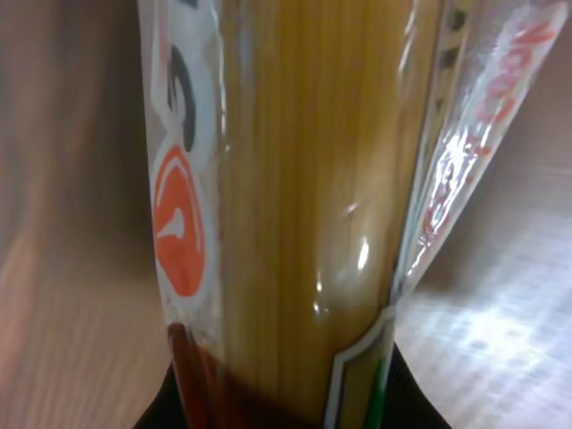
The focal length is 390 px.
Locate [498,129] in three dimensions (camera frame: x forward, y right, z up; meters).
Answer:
(0.084, 0.047, 0.019)

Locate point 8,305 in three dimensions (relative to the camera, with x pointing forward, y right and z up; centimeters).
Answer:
(14.3, -10.1, -3.3)

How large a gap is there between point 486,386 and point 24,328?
0.157 metres

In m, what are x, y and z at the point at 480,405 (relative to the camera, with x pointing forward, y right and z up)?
(0.106, 0.054, -0.053)

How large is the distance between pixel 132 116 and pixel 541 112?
3.96 inches

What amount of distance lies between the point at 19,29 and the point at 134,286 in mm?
80

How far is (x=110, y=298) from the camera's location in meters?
0.129

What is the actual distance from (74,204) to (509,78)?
123 millimetres

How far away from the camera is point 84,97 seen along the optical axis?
0.109 meters

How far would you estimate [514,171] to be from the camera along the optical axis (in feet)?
0.283

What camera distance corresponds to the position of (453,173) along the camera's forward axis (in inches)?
3.45

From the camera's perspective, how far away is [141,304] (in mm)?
126

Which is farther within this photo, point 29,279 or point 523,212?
point 29,279

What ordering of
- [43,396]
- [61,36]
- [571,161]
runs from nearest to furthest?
[571,161], [61,36], [43,396]

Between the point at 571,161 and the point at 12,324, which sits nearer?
the point at 571,161

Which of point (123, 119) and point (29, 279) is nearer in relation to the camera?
point (123, 119)

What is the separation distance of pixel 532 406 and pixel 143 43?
0.141 meters

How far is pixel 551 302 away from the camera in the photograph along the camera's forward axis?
9.2cm

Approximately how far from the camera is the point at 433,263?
9.8 cm

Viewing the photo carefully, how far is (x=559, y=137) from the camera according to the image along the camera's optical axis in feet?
0.268

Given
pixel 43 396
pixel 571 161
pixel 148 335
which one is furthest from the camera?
pixel 43 396

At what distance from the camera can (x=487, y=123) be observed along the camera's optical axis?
8.4cm
